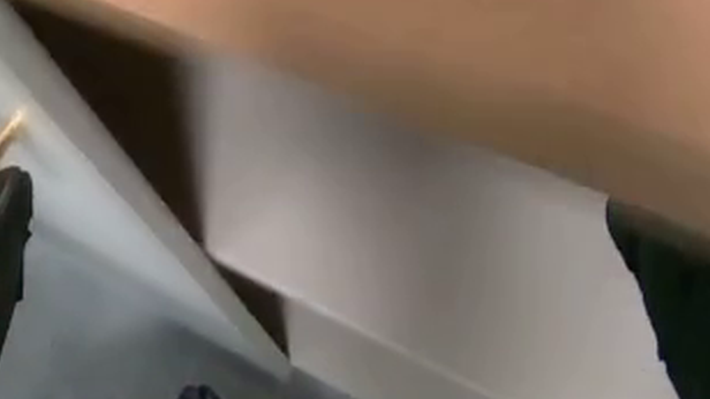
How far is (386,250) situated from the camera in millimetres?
516

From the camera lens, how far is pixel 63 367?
0.955 meters

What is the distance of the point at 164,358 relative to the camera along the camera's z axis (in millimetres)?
935

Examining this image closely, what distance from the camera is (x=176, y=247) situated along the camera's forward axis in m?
0.430

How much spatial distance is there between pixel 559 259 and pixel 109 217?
281mm

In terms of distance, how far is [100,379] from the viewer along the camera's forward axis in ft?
3.083

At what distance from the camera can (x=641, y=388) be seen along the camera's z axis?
0.463m

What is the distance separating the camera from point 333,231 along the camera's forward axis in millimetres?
523

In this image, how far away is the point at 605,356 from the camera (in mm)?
473

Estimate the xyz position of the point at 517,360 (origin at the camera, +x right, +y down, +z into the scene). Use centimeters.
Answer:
(9.9, 9.9, 47.7)

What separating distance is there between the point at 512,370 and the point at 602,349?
0.055m

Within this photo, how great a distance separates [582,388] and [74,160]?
0.323 meters

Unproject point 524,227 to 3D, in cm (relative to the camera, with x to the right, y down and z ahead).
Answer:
(10.9, 1.8, 50.9)

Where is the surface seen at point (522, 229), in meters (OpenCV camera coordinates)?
(0.108, 0.020, 0.509)

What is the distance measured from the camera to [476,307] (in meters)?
0.494
